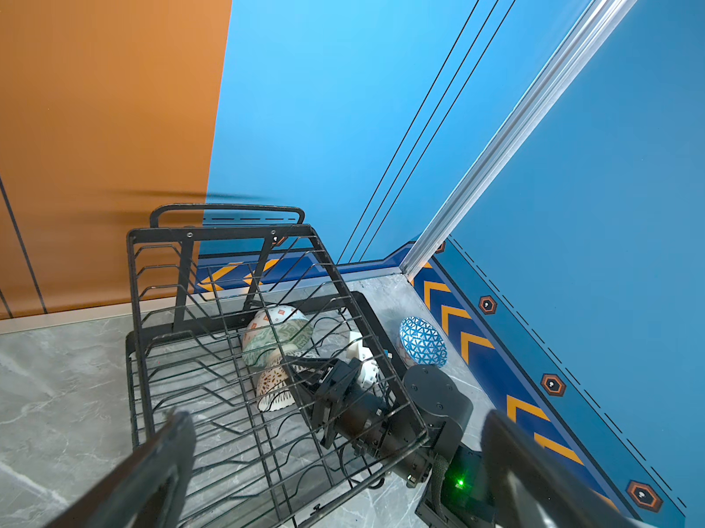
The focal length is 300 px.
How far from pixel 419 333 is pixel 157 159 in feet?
1.84

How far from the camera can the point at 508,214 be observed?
2.264 ft

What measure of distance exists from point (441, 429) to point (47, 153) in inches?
18.86

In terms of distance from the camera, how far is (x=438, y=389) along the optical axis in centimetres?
30.4

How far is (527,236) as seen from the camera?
66.4cm

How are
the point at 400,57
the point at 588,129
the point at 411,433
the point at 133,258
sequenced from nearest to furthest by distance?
1. the point at 133,258
2. the point at 411,433
3. the point at 400,57
4. the point at 588,129

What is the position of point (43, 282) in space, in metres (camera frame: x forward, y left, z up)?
(0.396, 0.431, -0.024)

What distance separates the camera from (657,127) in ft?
1.65

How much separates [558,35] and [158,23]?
0.64 m

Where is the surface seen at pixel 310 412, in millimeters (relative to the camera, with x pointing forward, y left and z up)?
(366, 52, -171)

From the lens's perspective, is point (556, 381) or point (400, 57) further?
point (556, 381)

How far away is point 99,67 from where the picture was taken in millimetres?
272

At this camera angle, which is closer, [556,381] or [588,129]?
[588,129]

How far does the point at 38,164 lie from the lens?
0.986 ft

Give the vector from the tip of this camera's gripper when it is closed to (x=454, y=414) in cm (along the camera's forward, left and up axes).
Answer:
(19.1, -10.1, -8.3)

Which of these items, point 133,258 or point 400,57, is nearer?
point 133,258

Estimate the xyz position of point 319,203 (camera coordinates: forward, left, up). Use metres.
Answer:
(0.553, 0.064, 0.107)

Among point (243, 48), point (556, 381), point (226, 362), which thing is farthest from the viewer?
point (556, 381)

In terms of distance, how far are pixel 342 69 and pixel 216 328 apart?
414 mm

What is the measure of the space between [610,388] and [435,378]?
0.48 m

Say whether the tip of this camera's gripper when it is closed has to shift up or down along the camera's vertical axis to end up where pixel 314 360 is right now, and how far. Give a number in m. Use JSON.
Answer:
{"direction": "down", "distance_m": 0.072}

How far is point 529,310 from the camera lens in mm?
672

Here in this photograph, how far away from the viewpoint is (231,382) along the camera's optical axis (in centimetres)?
45.2

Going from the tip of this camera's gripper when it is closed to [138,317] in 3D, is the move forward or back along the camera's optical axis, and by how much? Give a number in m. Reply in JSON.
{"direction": "forward", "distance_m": 0.134}

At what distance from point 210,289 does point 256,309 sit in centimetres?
14.7

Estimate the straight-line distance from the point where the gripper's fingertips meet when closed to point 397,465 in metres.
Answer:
0.28

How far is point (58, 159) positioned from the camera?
30.5cm
